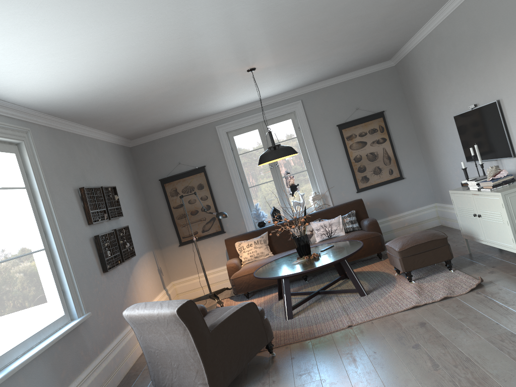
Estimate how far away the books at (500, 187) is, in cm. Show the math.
Endpoints: (480, 190), (515, 183)
Actual size ≈ 35.0 cm
Size in pixels = √((515 − 480)² + (190 − 183)²) = 36 px
Focal length ≈ 450 px
Depth = focal length × actual size ÷ size in pixels = 450 × 35.0 ÷ 36 = 437.5 cm
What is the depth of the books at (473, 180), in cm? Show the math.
Endpoints: (461, 182), (486, 178)
Actual size ≈ 28.5 cm
Size in pixels = √((486 − 461)² + (182 − 178)²) = 25 px
Depth = focal length × actual size ÷ size in pixels = 450 × 28.5 ÷ 25 = 513.0 cm
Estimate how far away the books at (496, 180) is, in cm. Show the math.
Endpoints: (480, 184), (513, 176)
Actual size ≈ 33.2 cm
Size in pixels = √((513 − 480)² + (184 − 176)²) = 34 px
Depth = focal length × actual size ÷ size in pixels = 450 × 33.2 ÷ 34 = 439.4 cm
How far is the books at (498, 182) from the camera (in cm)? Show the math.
Endpoints: (480, 185), (513, 178)
Actual size ≈ 33.2 cm
Size in pixels = √((513 − 480)² + (185 − 178)²) = 34 px
Depth = focal length × actual size ÷ size in pixels = 450 × 33.2 ÷ 34 = 439.4 cm
